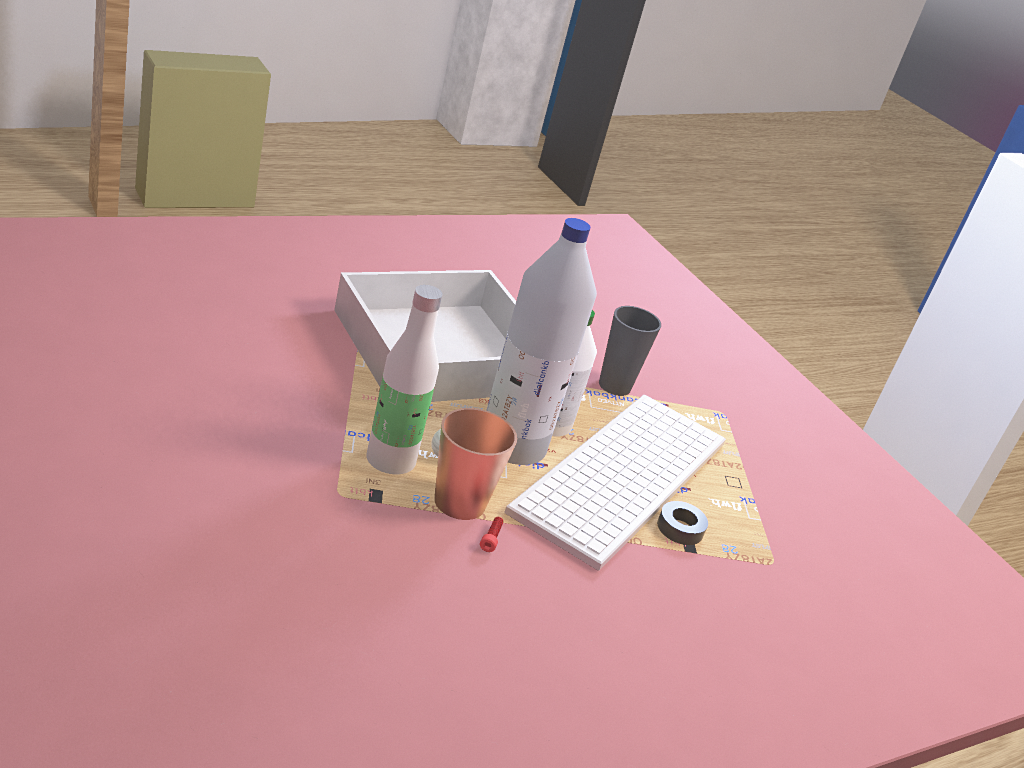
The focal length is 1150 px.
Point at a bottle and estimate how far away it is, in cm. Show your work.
Location: (406, 389)
Opposite edges: (383, 373), (434, 384)
Span in the image = sqrt((434 - 383)^2 + (384 - 373)^2) = 52 px
Real span: about 5.8 cm
Depth = focal length * real span / span in the image = 1150 * 5.8 / 52 = 128.3 cm
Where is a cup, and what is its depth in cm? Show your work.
Location: (466, 468)
Opposite edges: (470, 519), (481, 409)
Span in the image = sqrt((481 - 470)^2 + (519 - 409)^2) = 111 px
Real span: about 12.5 cm
Depth = focal length * real span / span in the image = 1150 * 12.5 / 111 = 129.5 cm
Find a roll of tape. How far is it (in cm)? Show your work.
Location: (679, 529)
Opposite edges: (660, 513), (704, 532)
Span in the image = sqrt((704 - 660)^2 + (532 - 513)^2) = 48 px
Real span: about 5.6 cm
Depth = focal length * real span / span in the image = 1150 * 5.6 / 48 = 134.2 cm
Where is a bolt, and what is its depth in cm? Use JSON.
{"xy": [492, 535], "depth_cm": 126.8}
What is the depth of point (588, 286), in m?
1.308
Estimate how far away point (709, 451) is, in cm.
151.9
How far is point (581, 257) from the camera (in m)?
1.295
